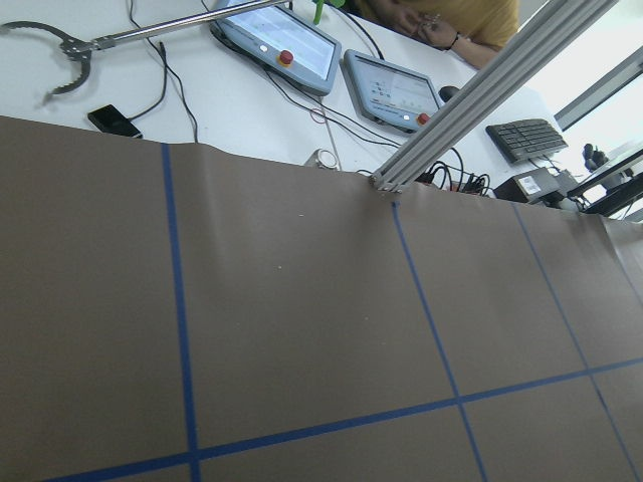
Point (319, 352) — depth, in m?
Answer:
around 0.590 m
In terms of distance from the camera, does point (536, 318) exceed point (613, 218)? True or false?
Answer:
false
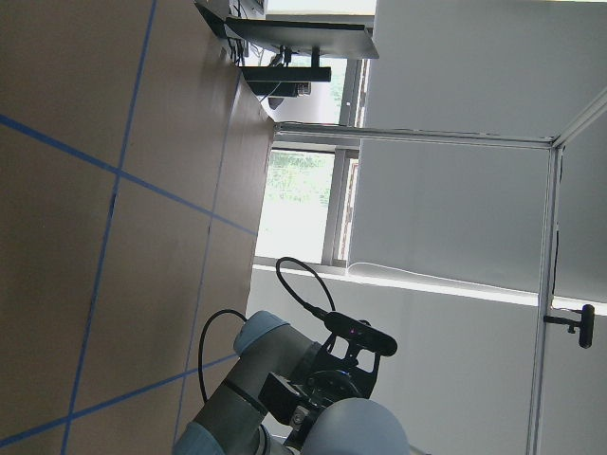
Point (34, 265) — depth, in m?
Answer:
around 0.581 m
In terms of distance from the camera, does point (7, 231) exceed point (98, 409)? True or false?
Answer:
false
